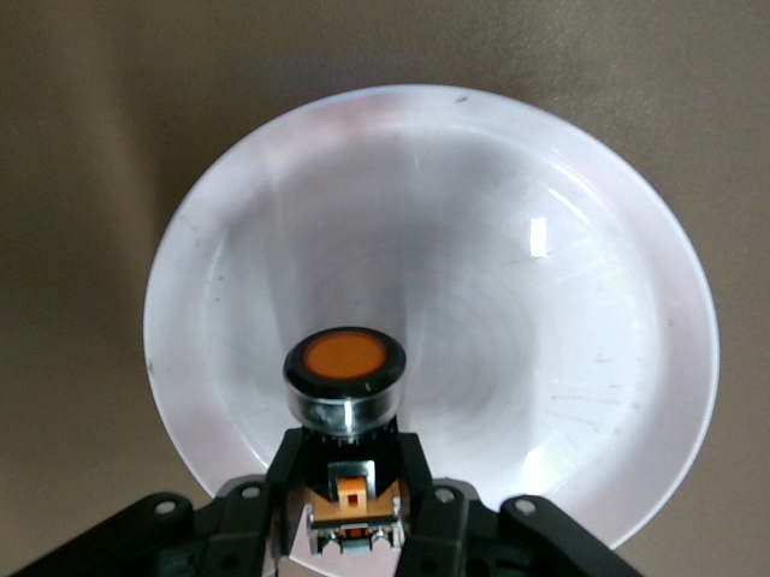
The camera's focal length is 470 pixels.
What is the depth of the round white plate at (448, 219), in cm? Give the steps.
Real span: about 17.7 cm
Edge pixels: (153, 266), (717, 341)
Span in the image = sqrt((717 - 153)^2 + (341 - 266)^2) = 569 px
Distance = focal length * real span / span in the image = 470 * 17.7 / 569 = 14.6 cm
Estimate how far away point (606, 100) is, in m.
0.14
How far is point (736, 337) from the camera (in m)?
0.15
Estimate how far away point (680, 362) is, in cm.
14.7
